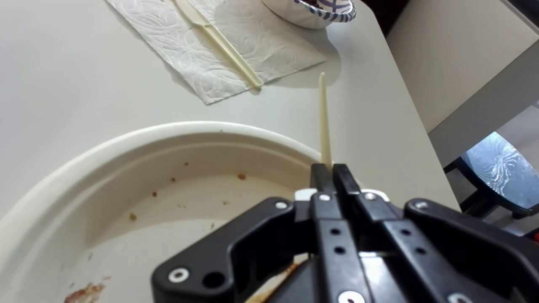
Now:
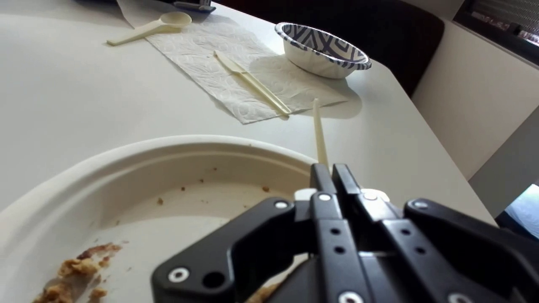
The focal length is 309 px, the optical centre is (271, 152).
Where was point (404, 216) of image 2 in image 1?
on the gripper
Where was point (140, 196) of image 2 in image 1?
[78, 233]
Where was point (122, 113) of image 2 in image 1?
[49, 100]
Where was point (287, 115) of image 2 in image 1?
[258, 87]
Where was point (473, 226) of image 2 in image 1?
on the gripper
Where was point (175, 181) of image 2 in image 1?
[122, 204]
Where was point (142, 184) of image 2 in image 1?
[79, 219]
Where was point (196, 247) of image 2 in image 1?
on the gripper
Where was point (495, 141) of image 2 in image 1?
[465, 92]
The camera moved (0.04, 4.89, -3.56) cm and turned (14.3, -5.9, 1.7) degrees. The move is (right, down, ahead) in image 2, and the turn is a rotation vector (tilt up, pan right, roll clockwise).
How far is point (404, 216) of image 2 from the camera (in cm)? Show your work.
Same point in image 1: it moves with the camera, so can't triangulate
Depth: about 11.2 cm
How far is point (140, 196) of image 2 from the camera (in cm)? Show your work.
Same point in image 1: (78, 233)
Lens distortion: small
Corrected for the turn = (78, 233) rotated by (-14.3, 5.9, -1.7) degrees = (106, 321)
Shift in y = 321 - 196 = 125 px
Pixels from centre = 321 - 152 = 169 px
Depth = (focal length * move down - pixels from centre * move ahead) / shift = (309 * 4.89 - 169 * (-3.56)) / 125 = (1511.01 - (-601.64)) / 125 = 2112.65 / 125 = 16.9 cm
